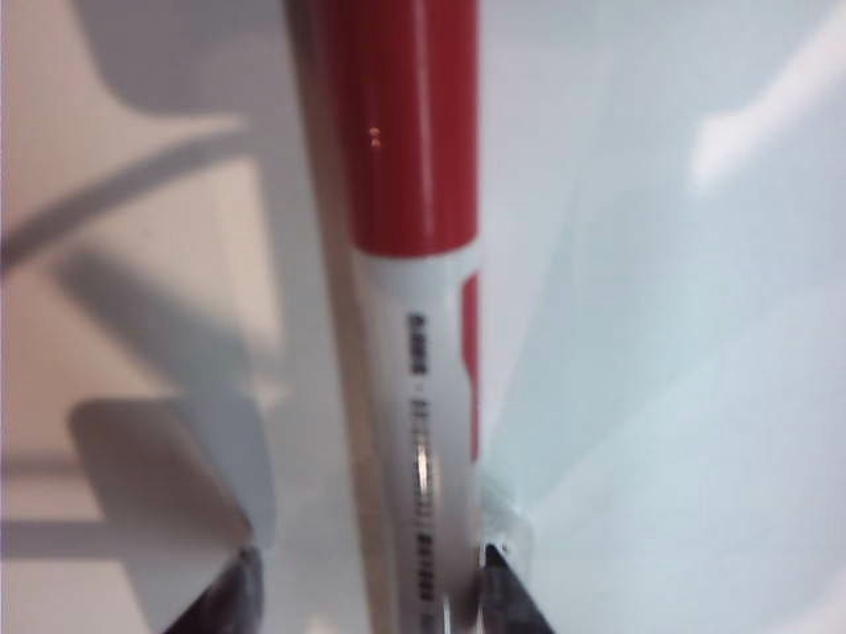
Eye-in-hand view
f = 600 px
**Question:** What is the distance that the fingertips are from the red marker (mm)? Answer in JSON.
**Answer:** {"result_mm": 73}

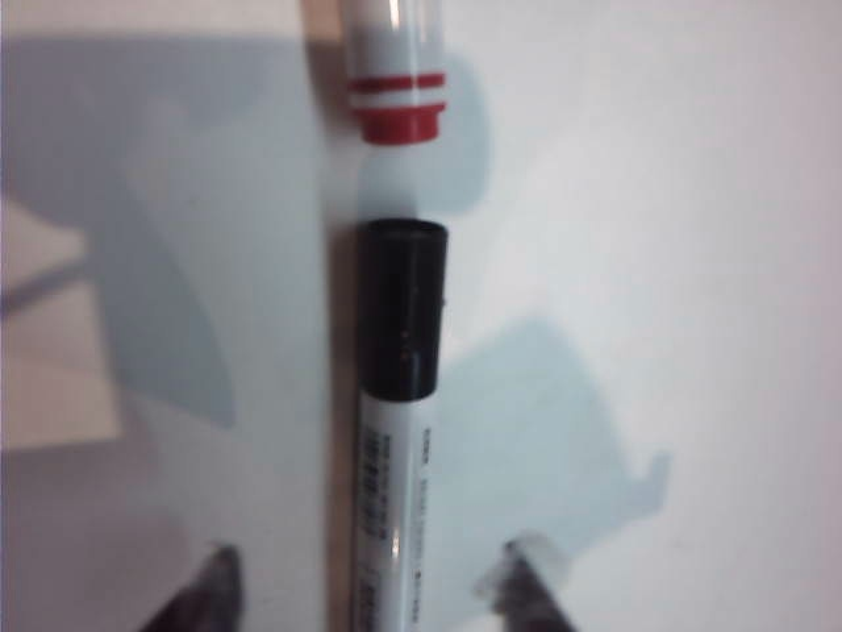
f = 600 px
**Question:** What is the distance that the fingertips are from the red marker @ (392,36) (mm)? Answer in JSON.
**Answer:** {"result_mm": 81}

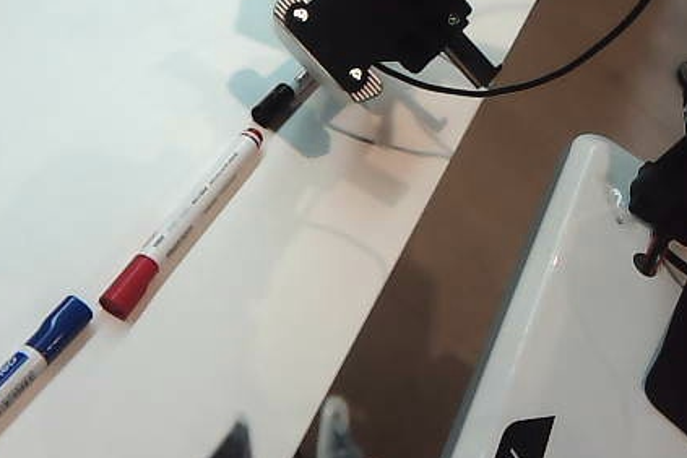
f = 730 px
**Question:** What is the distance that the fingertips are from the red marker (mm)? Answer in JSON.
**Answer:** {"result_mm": 324}

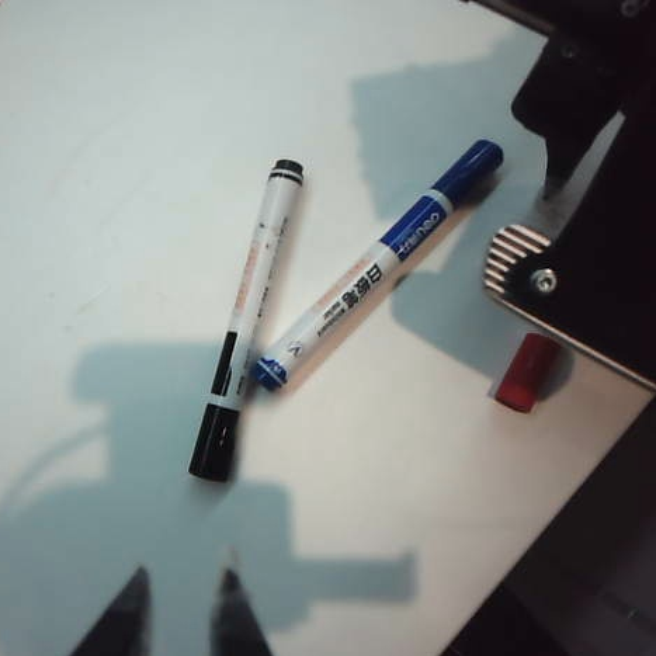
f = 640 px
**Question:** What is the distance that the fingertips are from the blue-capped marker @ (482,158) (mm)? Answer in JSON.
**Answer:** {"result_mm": 243}

